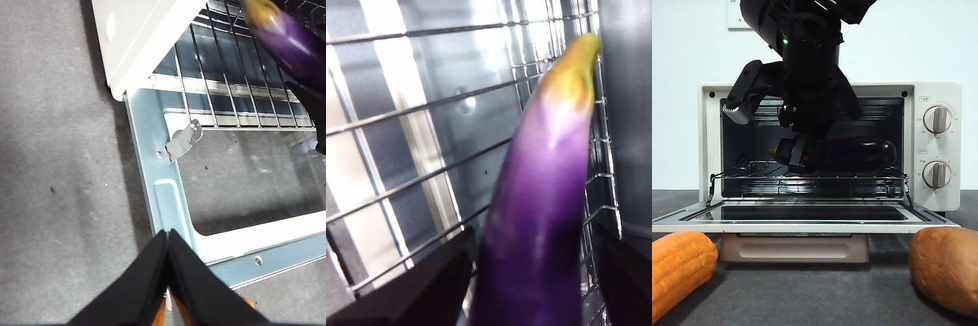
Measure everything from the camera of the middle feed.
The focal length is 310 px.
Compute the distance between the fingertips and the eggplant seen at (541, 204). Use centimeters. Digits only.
2.9
